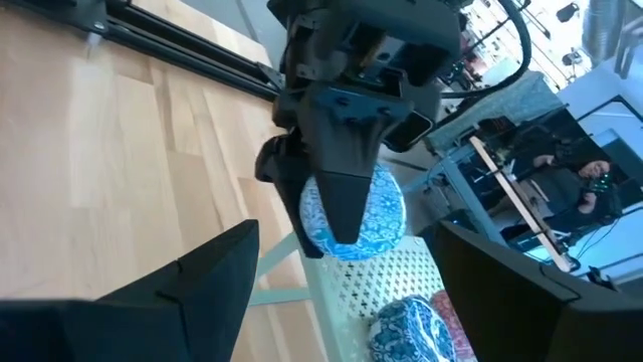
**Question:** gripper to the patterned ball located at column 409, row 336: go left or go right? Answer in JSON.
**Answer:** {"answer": "right"}

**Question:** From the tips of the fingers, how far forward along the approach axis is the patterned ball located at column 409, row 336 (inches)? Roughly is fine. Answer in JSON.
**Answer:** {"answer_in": 3}

